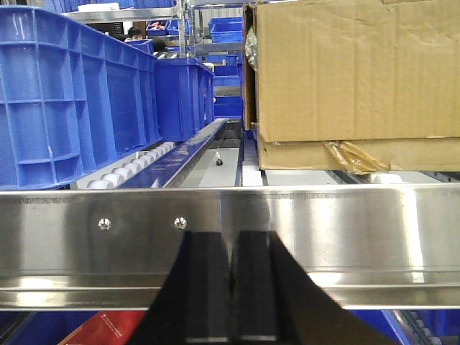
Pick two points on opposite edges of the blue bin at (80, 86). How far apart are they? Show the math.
Real size ≈ 15.8 cm
Edges: (80, 24), (80, 177)
Apparent size = 177 - 24 = 153 px
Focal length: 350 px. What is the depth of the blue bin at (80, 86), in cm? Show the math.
Distance = focal length * real size / apparent size = 350 * 15.8 / 153 = 36.1 cm
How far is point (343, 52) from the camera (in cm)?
39.3
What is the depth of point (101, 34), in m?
0.426
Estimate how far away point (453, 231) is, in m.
0.265
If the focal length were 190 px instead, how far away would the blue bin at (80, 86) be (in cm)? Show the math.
Distance = focal length * real size / apparent size = 190 * 15.8 / 153 = 19.6 cm
